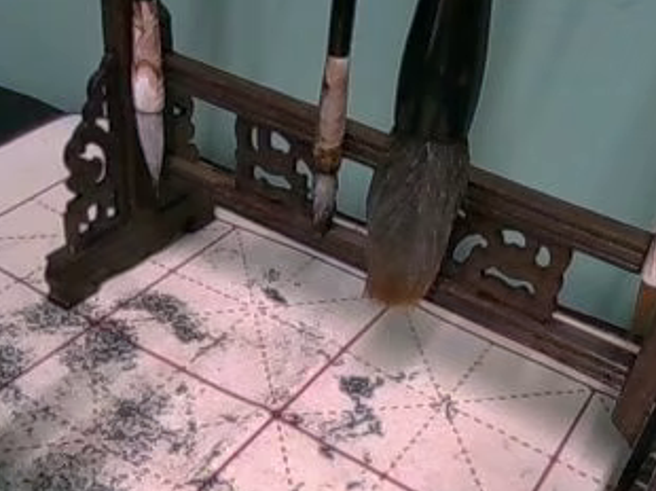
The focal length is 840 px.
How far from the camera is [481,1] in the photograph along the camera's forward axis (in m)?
0.238

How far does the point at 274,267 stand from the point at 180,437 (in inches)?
4.49

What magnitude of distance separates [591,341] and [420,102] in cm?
10.4

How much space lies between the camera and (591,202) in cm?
37.7

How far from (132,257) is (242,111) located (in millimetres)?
103

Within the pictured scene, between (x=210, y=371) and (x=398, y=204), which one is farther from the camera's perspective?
(x=210, y=371)

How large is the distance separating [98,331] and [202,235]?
8.4cm

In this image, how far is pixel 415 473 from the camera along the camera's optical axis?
0.302m

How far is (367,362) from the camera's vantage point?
350 millimetres

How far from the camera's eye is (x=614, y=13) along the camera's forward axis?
340 mm

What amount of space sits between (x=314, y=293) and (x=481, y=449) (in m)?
0.112

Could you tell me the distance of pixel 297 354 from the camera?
0.351 m

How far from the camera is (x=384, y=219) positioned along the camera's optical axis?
270 mm

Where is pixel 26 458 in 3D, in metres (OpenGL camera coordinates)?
(-0.109, -0.077, -0.295)

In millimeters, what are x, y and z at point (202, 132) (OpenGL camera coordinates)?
(-60, 53, -404)

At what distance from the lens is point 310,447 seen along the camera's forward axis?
0.309 meters

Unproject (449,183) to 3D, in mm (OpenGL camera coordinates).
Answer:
(38, 19, -260)

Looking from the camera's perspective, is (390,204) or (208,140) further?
(208,140)

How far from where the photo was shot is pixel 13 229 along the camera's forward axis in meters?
0.411

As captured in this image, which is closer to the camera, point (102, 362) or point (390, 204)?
point (390, 204)

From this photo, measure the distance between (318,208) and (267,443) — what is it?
9.0cm
